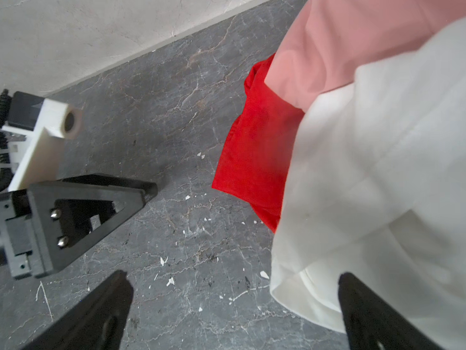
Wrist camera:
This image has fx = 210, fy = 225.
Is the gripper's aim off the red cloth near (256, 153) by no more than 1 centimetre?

no

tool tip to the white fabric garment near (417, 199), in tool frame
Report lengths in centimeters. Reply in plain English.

7.5 centimetres to the right, 3.5 centimetres up and 0.8 centimetres forward in the gripper frame.

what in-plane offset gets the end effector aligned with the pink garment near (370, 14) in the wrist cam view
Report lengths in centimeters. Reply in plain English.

Approximately 8.5 centimetres to the right and 10.3 centimetres up.

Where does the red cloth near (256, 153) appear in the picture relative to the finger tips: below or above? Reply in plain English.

The red cloth near (256, 153) appears above the finger tips in the picture.

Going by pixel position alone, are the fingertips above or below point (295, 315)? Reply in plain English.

The fingertips appear above point (295, 315) in the camera image.

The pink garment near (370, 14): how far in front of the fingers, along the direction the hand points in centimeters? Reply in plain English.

9.0 centimetres forward.

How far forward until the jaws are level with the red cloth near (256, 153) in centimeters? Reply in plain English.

About 12.3 centimetres.

